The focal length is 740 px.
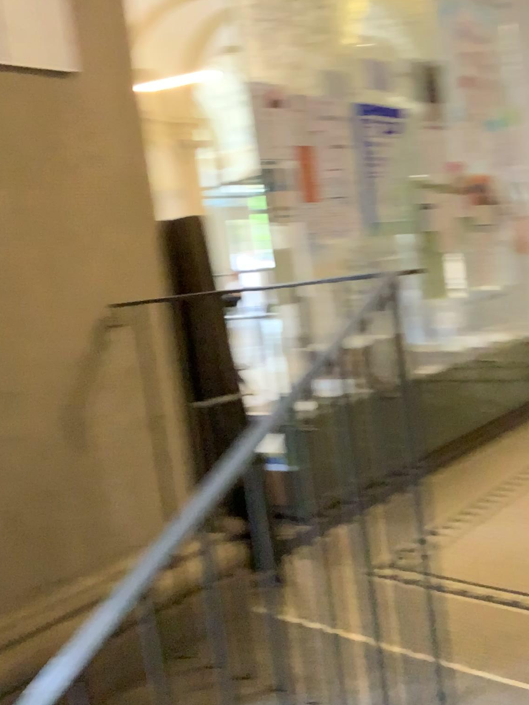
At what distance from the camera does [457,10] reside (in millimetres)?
4138

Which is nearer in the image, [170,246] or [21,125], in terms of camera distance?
[21,125]

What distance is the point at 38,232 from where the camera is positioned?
190 cm

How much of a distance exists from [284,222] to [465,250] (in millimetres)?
1511

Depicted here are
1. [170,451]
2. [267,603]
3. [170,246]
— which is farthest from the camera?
[170,246]

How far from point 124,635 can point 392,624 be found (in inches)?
28.5

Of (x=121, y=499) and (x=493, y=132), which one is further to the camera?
(x=493, y=132)

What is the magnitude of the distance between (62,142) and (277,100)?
128cm

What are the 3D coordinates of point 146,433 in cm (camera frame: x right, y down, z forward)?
(-35, 24, 215)

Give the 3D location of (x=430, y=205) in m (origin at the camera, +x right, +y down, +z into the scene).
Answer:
(0.86, -0.76, 3.88)

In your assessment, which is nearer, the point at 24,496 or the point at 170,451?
the point at 24,496

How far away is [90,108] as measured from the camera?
80.0 inches

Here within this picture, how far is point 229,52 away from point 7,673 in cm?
225

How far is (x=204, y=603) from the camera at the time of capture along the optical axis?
214 cm

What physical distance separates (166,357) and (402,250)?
183cm

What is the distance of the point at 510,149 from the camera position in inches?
175

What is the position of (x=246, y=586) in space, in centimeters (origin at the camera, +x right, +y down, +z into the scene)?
(-6, 72, 228)

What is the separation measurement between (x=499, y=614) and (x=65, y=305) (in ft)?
4.76

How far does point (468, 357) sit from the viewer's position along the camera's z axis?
161 inches

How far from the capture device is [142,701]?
183 cm

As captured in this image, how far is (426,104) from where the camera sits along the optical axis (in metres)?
3.89

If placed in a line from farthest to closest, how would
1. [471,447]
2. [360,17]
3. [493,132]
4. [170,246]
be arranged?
[493,132] > [471,447] > [360,17] > [170,246]

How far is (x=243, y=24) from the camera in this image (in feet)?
9.47
